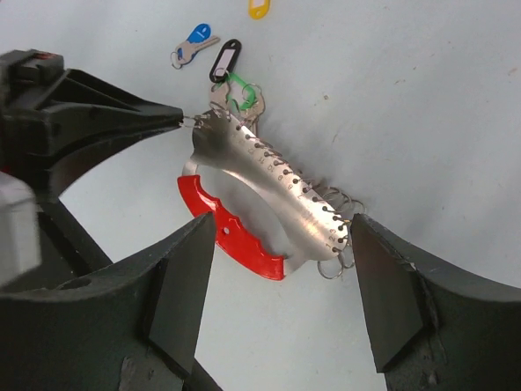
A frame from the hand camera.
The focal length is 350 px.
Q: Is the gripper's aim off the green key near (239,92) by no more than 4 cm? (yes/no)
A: no
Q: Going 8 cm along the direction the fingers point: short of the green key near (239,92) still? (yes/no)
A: yes
